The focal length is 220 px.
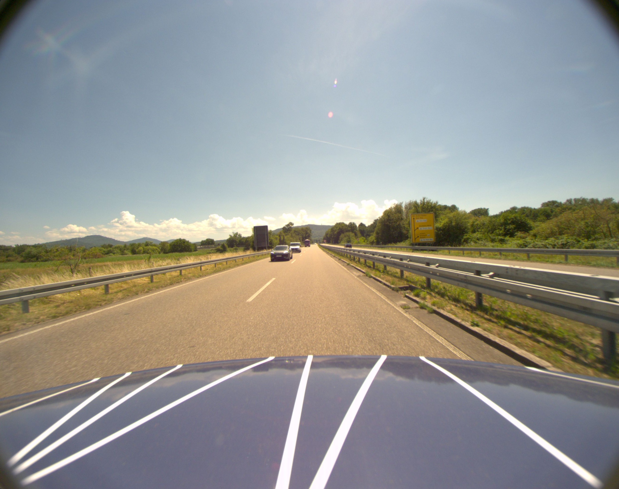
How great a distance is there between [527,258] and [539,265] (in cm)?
407

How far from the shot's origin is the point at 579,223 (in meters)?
19.9

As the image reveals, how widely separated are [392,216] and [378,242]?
882 centimetres

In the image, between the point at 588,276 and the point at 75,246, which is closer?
the point at 588,276

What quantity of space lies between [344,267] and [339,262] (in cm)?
449

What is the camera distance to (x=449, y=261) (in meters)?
17.8

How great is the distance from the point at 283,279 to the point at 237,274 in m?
4.04

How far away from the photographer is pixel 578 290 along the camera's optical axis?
6.74m

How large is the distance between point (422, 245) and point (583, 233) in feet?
57.1

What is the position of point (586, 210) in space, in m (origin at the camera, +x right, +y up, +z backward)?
(25.15, 3.32, -19.81)

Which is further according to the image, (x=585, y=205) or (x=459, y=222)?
(x=459, y=222)

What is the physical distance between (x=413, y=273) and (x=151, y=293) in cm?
925

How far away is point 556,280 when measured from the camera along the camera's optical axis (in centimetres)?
840

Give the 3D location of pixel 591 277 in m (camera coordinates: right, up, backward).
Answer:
(11.40, -1.22, -8.82)

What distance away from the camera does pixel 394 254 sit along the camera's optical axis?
2970 cm

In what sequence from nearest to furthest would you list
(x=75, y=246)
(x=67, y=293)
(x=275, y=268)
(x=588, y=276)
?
(x=67, y=293) < (x=588, y=276) < (x=275, y=268) < (x=75, y=246)

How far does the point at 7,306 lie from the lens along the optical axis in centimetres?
477

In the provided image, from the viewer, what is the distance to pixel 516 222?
93.3ft

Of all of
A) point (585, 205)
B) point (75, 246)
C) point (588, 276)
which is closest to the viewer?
point (588, 276)

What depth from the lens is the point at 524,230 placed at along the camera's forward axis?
2787 cm

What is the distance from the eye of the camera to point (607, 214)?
18.4 metres

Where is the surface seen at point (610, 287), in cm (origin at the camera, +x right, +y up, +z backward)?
(967, -129, -700)

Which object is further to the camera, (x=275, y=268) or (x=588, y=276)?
(x=275, y=268)
